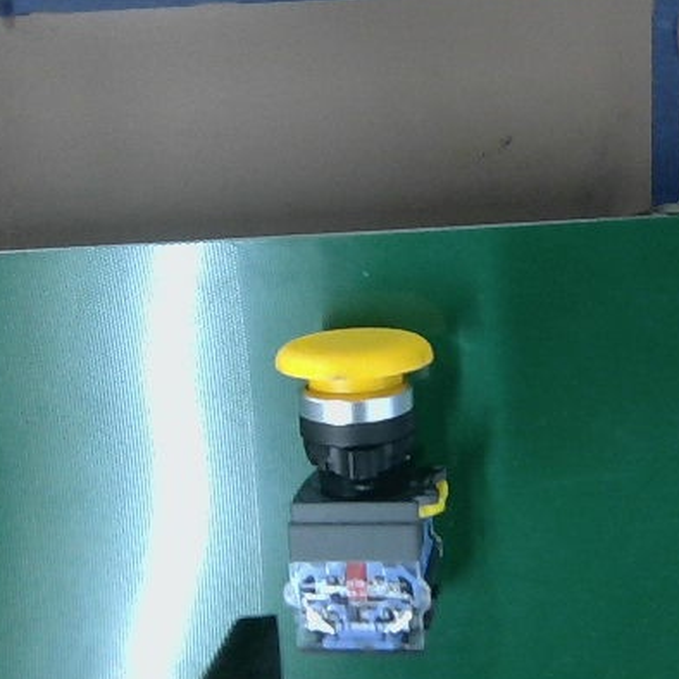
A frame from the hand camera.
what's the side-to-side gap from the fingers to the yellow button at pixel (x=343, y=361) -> Maybe 4.1cm left.
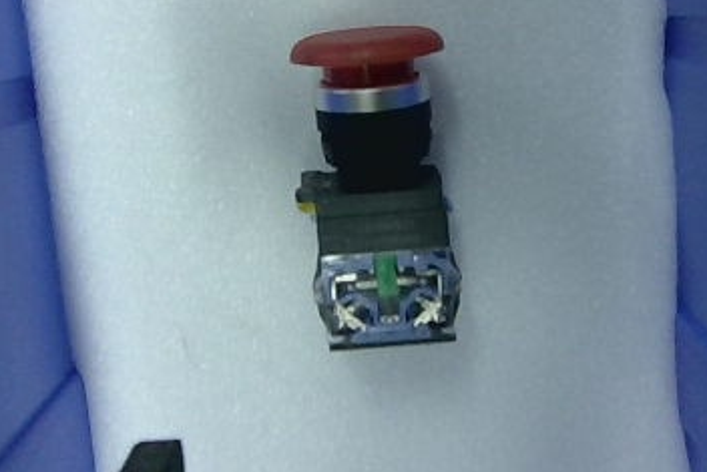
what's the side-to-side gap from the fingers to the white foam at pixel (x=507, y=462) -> Maybe 1.7cm right.
